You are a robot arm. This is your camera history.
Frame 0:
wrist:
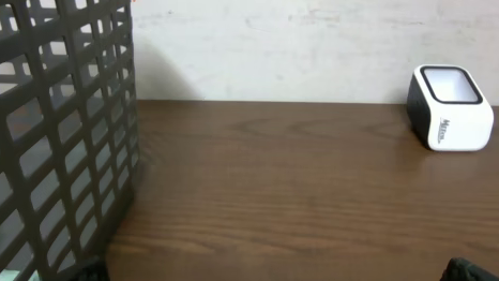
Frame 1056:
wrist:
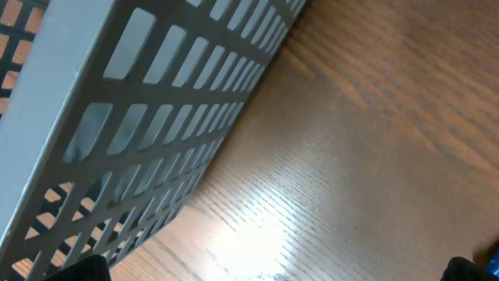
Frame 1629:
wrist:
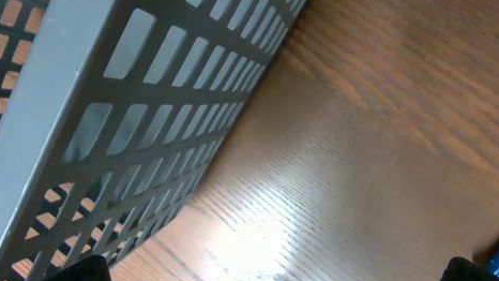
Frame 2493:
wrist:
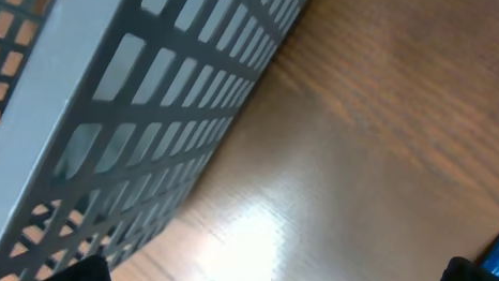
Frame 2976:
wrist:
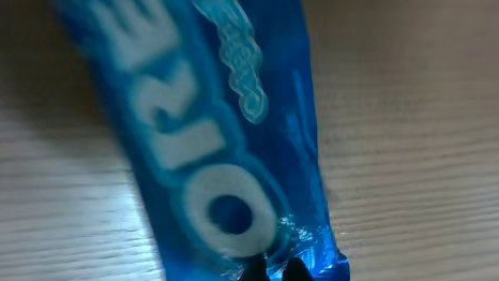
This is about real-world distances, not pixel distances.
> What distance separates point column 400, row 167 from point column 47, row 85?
Roughly 12.3 cm
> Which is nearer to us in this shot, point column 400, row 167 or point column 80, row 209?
Point column 80, row 209
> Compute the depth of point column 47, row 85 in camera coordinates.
Roughly 9.8 cm
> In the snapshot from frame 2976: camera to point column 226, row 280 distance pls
Roughly 10.6 cm
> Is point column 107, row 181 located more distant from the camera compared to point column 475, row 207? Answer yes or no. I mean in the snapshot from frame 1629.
No
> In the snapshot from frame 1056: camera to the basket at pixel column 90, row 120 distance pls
Roughly 12.2 cm
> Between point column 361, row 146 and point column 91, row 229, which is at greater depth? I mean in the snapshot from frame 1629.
Point column 361, row 146
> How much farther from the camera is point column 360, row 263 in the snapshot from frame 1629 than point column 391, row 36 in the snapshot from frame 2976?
21.6 cm
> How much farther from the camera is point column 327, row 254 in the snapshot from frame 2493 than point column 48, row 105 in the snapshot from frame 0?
13.1 cm
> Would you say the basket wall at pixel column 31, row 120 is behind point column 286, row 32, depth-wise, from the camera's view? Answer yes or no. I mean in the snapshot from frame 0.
No
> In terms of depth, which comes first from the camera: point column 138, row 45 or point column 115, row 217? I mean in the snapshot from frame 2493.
Point column 138, row 45
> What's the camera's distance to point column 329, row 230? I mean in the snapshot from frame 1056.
Roughly 33.8 cm
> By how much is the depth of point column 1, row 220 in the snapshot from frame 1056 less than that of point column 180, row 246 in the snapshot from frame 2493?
27.3 cm
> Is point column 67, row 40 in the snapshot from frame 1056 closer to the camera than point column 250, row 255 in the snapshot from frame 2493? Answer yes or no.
Yes
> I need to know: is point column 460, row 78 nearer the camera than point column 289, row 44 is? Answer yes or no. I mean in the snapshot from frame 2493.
Yes
